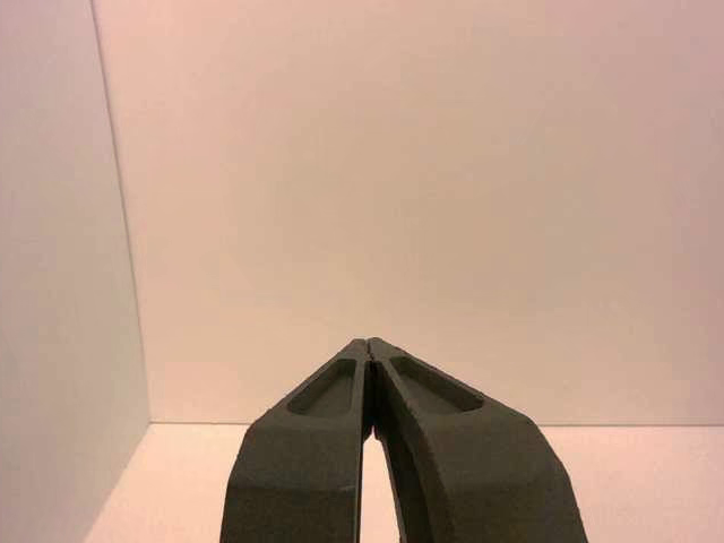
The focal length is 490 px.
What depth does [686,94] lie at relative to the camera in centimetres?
57.6

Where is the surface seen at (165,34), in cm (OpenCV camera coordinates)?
(-21.7, -26.3, 53.0)

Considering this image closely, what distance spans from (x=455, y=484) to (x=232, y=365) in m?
0.629

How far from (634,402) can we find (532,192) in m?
0.349

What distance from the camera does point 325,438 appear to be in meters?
0.081

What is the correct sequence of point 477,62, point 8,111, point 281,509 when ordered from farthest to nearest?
point 477,62 → point 8,111 → point 281,509

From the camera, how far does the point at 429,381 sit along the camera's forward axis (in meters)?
0.105

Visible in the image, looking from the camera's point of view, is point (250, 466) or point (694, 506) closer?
point (250, 466)

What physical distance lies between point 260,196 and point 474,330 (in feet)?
1.078

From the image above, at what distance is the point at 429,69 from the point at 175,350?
0.477 metres

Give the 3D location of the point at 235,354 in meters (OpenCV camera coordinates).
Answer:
(-0.171, 0.113, 0.656)

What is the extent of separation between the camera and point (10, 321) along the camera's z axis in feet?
1.343

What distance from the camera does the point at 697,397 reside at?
71.2cm

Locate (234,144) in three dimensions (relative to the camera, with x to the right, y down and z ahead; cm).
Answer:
(-15.0, -14.9, 56.9)

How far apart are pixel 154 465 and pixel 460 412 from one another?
637 mm

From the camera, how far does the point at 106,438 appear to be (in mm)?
562

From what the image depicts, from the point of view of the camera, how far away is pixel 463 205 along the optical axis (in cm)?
60.4

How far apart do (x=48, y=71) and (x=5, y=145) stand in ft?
0.330

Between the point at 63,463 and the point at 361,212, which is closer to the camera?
the point at 63,463

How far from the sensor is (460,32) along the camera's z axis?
1.776 ft

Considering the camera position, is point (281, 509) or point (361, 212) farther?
point (361, 212)

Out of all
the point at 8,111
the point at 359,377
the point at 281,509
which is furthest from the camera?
the point at 8,111

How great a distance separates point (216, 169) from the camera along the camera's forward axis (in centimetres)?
57.8
